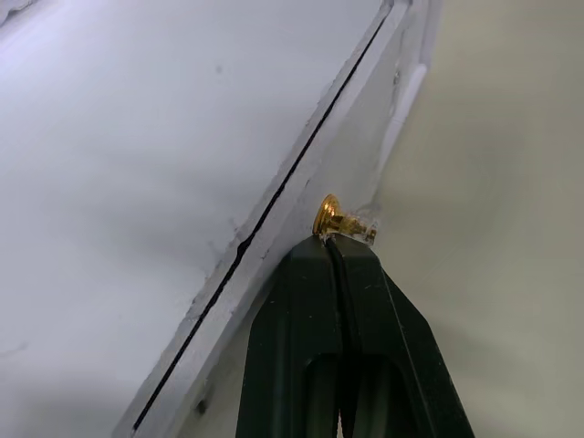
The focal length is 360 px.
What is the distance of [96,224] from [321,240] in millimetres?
57

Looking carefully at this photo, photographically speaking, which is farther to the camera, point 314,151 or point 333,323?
point 314,151

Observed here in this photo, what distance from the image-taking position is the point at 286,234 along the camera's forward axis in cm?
8.5

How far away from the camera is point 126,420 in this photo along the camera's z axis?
0.063m

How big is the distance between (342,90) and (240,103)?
2.9 cm

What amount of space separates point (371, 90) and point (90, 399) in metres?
0.105

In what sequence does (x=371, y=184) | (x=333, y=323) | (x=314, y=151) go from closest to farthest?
(x=333, y=323) → (x=314, y=151) → (x=371, y=184)

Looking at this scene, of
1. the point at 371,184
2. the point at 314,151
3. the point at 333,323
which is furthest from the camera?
the point at 371,184

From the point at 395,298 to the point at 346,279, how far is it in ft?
0.033

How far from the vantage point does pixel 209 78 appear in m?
0.107

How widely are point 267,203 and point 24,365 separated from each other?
59 mm

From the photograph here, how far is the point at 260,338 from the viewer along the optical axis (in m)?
0.063

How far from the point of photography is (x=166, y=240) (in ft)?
0.268

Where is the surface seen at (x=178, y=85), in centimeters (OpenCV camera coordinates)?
(-3.4, -4.0, 10.8)

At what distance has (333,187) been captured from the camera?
107 mm

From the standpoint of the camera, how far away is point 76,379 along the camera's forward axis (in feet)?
0.217

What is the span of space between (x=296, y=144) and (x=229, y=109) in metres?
0.024

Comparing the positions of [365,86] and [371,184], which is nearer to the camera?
[365,86]

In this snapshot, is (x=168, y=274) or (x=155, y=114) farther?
(x=155, y=114)

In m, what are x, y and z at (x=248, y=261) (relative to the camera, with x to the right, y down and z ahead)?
(-0.009, 0.009, 0.078)

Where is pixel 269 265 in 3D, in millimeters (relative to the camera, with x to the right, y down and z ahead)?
(-5, 11, 81)

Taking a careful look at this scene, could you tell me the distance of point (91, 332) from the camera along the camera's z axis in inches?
2.78

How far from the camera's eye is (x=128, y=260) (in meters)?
0.081
